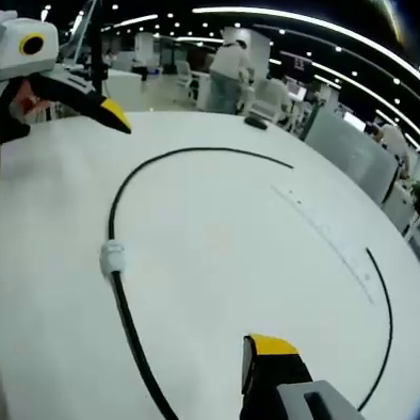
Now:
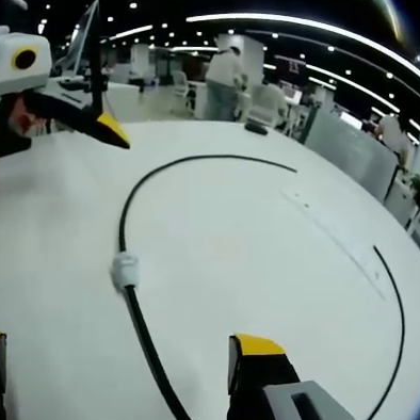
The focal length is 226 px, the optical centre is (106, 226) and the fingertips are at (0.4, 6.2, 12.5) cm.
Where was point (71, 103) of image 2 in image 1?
[77, 88]
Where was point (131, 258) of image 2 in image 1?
[118, 246]
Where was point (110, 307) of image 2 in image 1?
[98, 296]
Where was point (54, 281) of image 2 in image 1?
[48, 267]
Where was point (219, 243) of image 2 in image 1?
[207, 235]
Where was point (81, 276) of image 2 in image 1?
[74, 265]
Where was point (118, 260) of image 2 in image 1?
[106, 247]
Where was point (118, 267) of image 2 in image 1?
[105, 254]
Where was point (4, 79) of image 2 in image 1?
[12, 63]
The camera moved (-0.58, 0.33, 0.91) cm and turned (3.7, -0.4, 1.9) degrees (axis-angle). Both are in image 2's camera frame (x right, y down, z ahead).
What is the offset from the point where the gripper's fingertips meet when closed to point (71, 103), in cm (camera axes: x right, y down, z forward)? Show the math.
In image 1: (77, 88)
Lens distortion: too large to triangulate
Estimated depth ≈ 22.4 cm
Right of the camera ≈ -3.9 cm
Down from the camera ≈ -13.8 cm
From the fingertips = (right, down, depth) - fingertips = (-3.9, -13.8, 22.4) - (0.4, 6.2, 12.5) = (-4.3, -20.0, 9.9) cm
Between the fingers? no
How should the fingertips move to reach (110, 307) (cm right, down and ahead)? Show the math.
In image 1: (98, 296)
Lens distortion: small
With the camera's turn undone = (98, 296) rotated by (-3.7, 0.4, -1.9) degrees = (102, 313)
Shift in x = 102 - 110 = -8 px, too small to triangulate
Estimated depth ≈ 18.2 cm
Right of the camera ≈ 0.3 cm
Down from the camera ≈ 6.8 cm
From the fingertips = (right, down, depth) - fingertips = (0.3, 6.8, 18.2) - (0.4, 6.2, 12.5) = (-0.1, 0.6, 5.7) cm
Between the fingers? no
